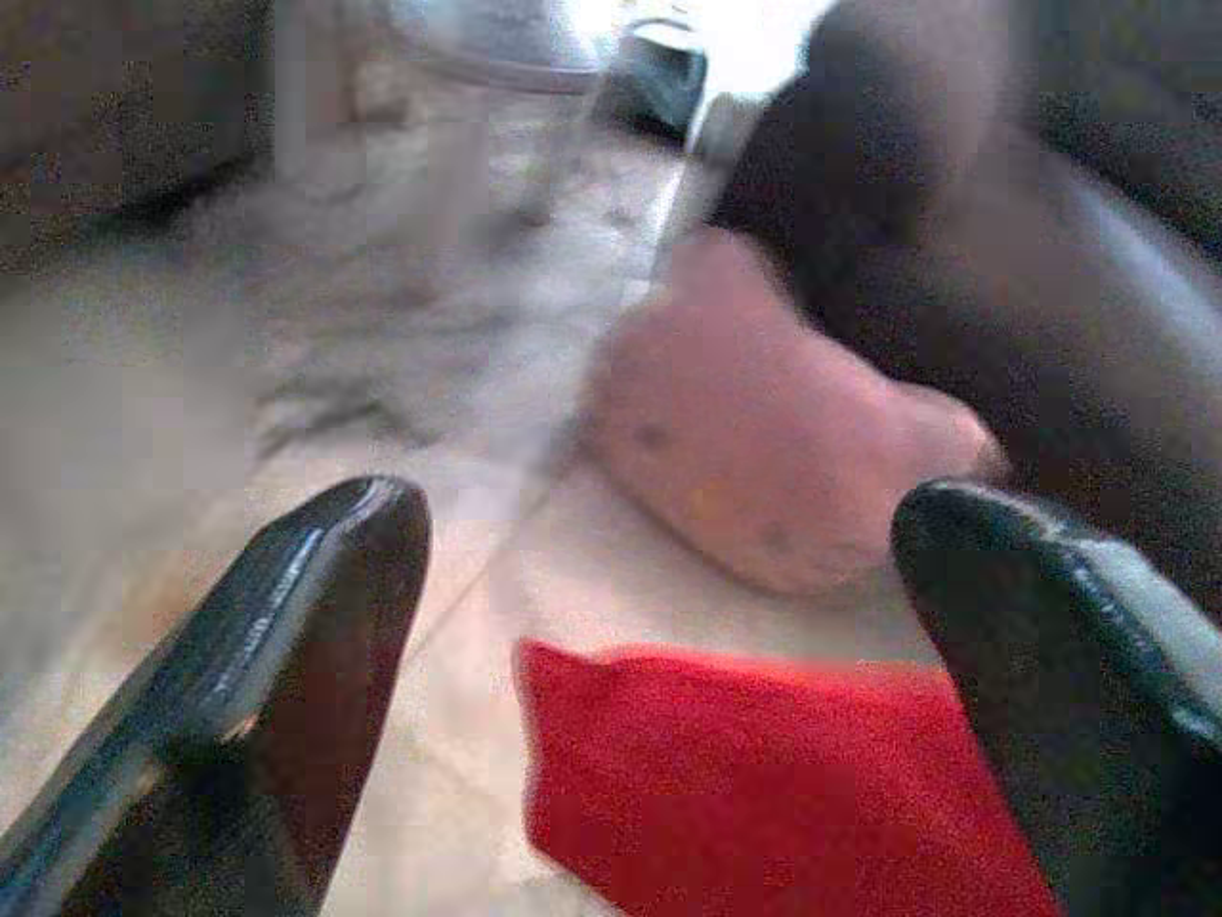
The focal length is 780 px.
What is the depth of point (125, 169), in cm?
80.4
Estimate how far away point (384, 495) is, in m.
0.09
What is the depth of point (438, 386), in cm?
94.5
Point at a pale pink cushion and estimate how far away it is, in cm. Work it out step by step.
Position in the image: (753, 430)
Edge pixels: (696, 548), (846, 349)
Apparent size = sqrt((846 - 696)^2 + (548 - 349)^2) = 249 px
True size: about 28.8 cm
Depth = focal length * true size / apparent size = 780 * 28.8 / 249 = 90.2 cm
